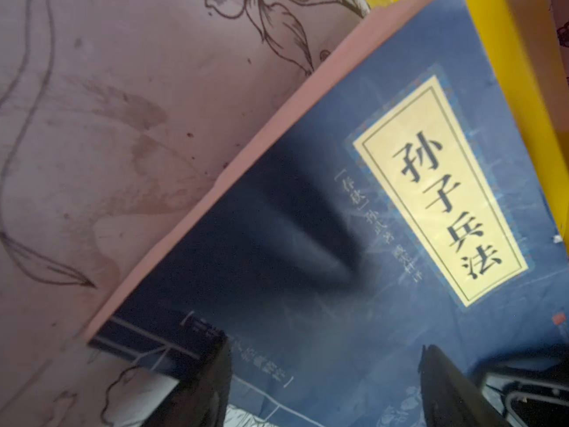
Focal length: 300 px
Query: Does the yellow label have to move left or right to be centred horizontally in the picture?
A: right
B: left
Result: B
Query: With the yellow label as the reference, is the book down or up on screen?
A: up
B: down
Result: B
Query: If the fingers spread to 60 millimetres, is the yellow label too wide for them?
A: No
B: Yes
Result: A
